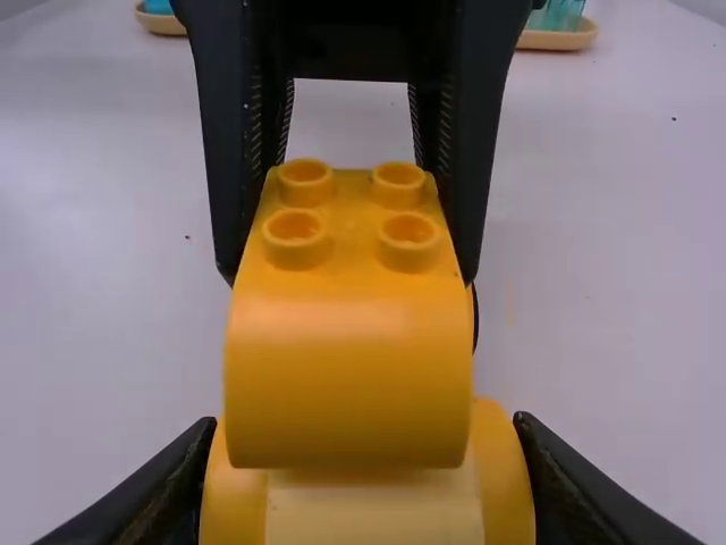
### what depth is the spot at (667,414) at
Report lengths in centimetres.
I'd say 12.0 cm.

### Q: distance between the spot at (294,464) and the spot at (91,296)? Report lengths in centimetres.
That's roughly 11.6 cm.

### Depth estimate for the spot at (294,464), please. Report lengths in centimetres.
About 6.2 cm.

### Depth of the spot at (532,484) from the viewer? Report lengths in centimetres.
7.8 cm from the camera.

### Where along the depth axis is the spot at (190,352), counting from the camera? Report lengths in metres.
It's roughly 0.129 m from the lens.

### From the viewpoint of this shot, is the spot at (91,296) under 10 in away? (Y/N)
Y

